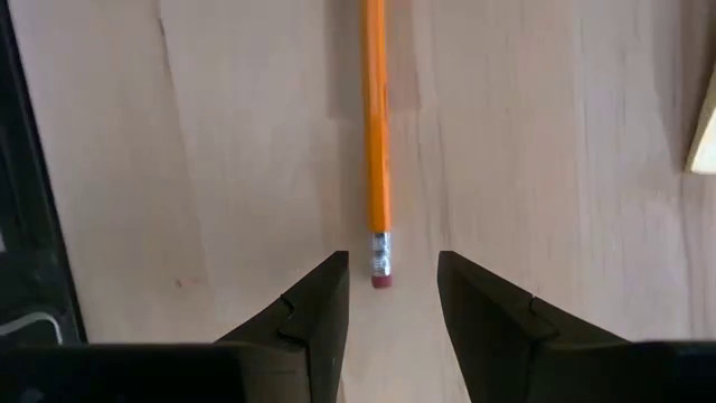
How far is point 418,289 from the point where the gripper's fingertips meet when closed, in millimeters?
21

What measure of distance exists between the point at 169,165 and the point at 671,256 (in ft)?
0.564

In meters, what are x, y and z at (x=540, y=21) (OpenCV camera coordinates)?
(0.055, -0.056, 0.112)

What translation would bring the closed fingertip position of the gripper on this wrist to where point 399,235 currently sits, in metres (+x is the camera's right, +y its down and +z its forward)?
(0.001, -0.007, 0.014)

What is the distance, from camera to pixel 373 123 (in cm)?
11.4

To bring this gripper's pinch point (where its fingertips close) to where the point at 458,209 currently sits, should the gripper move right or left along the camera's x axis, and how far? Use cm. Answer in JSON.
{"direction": "right", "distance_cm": 2.1}

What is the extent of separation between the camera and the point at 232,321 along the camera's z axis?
129mm

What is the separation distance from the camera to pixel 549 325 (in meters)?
0.062

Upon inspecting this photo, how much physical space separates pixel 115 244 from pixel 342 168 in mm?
84

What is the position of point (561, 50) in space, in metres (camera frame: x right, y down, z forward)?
(0.062, -0.048, 0.113)

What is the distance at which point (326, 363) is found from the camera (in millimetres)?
71

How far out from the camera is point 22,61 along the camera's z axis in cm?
11.8

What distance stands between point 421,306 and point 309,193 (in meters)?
0.055

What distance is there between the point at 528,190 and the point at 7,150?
0.573 feet

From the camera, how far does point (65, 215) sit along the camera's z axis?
12.5 cm

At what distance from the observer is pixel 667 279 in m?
0.122

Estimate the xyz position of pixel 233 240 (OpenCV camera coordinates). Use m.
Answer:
(-0.045, 0.013, 0.125)

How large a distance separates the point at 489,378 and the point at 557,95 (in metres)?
0.089

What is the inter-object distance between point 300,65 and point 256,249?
0.063 meters

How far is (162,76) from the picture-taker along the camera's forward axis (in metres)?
0.118

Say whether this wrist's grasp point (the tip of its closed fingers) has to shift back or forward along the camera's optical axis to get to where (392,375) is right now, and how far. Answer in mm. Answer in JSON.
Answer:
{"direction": "forward", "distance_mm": 21}

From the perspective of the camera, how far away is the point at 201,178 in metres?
0.122
